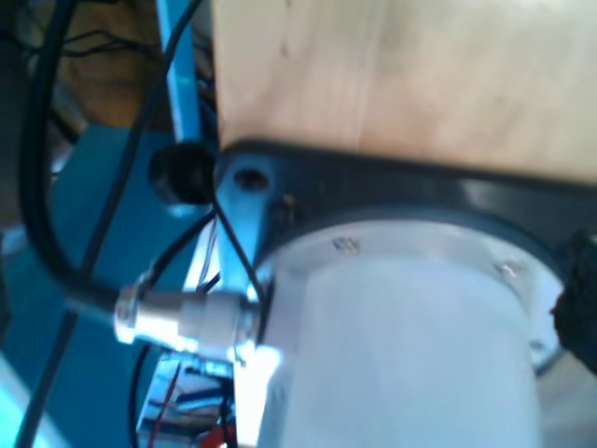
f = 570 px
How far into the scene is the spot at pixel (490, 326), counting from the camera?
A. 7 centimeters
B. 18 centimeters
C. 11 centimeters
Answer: B
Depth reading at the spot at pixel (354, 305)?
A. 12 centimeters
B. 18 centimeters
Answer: B
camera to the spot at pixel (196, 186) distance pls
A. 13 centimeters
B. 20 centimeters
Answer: B
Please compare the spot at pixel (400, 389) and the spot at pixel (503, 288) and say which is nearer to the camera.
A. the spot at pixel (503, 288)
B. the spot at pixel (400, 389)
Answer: B
